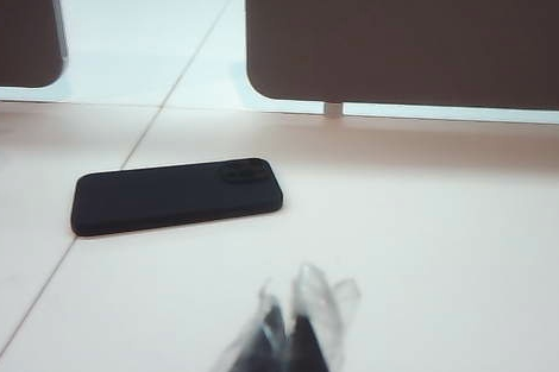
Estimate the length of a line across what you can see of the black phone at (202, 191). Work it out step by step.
Physical span ≈ 15.9 cm
Edges: (73, 207), (276, 182)
Span in pixels = sqrt((276 - 73)^2 + (207 - 182)^2) = 205 px
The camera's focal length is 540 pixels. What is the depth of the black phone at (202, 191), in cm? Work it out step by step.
Distance from the camera = focal length * physical span / span in pixels = 540 * 15.9 / 205 = 41.9 cm
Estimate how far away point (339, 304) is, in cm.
35.3
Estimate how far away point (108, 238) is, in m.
0.40
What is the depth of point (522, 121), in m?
0.66
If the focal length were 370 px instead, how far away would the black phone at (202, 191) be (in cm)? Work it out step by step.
Distance from the camera = focal length * physical span / span in pixels = 370 * 15.9 / 205 = 28.7 cm
